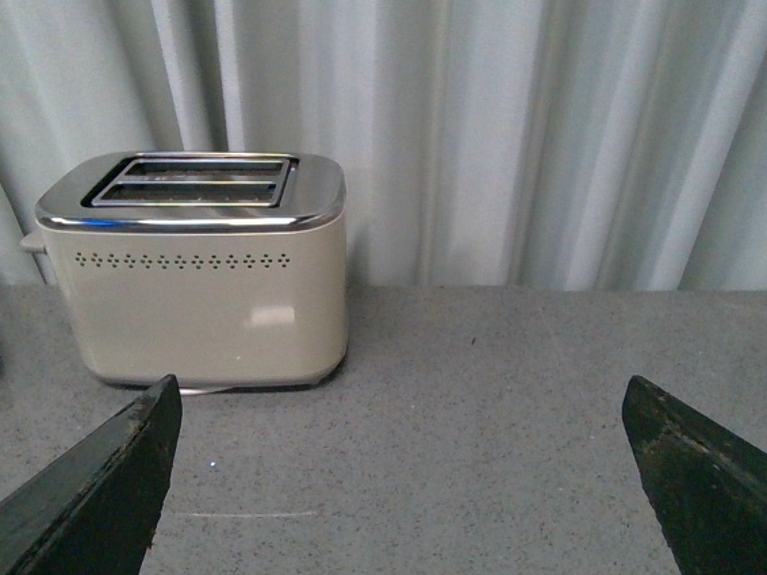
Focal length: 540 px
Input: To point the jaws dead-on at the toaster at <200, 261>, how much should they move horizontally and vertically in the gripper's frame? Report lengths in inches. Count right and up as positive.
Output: [-4.8, -5.2]
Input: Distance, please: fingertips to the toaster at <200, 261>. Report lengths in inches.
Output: 13.3
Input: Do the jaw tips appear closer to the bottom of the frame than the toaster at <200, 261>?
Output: yes
